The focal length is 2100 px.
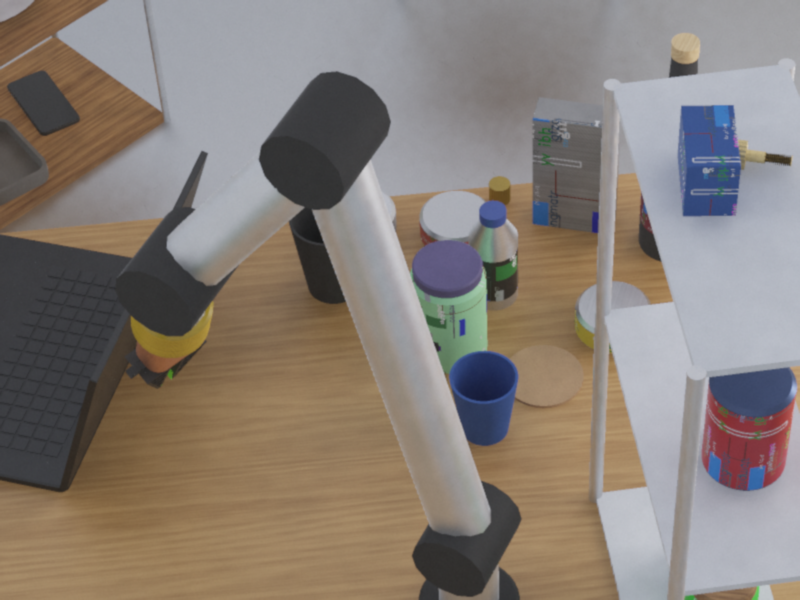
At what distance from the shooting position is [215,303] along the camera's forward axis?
2412mm

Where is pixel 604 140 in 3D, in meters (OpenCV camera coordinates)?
(0.177, -0.138, 1.817)

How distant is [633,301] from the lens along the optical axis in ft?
7.672

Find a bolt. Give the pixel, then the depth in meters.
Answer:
[760, 156], 1.687 meters

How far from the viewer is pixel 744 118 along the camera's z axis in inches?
68.54

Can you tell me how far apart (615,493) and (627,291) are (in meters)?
0.263

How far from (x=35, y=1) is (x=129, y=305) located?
155.9cm

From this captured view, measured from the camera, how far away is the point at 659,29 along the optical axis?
3.623 meters

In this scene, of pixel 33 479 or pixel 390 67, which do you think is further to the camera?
pixel 390 67

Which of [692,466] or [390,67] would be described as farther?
[390,67]

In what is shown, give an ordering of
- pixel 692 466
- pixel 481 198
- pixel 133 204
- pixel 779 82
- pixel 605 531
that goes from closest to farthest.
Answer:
1. pixel 692 466
2. pixel 779 82
3. pixel 605 531
4. pixel 481 198
5. pixel 133 204

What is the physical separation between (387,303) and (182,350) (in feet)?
0.742

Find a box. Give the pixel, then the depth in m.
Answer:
(708, 160), 1.630 m

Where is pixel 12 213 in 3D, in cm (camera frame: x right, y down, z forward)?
(-62.1, -13.9, 337.2)

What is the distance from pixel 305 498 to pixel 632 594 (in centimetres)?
36.0

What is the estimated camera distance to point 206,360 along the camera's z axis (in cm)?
235.4

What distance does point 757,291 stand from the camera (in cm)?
161.0

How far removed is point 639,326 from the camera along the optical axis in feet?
6.466

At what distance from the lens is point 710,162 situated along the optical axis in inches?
64.12
